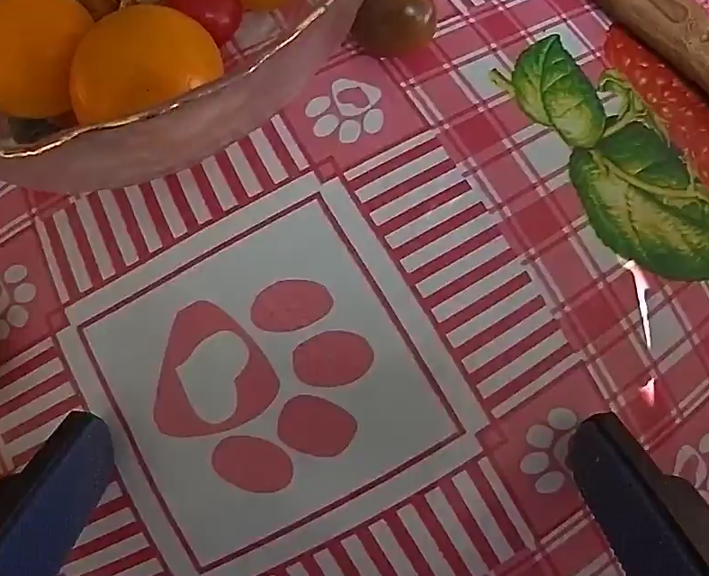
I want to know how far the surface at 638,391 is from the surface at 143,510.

I get 11.5 centimeters.

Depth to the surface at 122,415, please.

The camera is 11.3 centimeters from the surface at 122,415.

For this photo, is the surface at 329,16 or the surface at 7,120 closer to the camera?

The surface at 329,16.

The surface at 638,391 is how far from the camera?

The camera is 11.7 centimeters from the surface at 638,391.

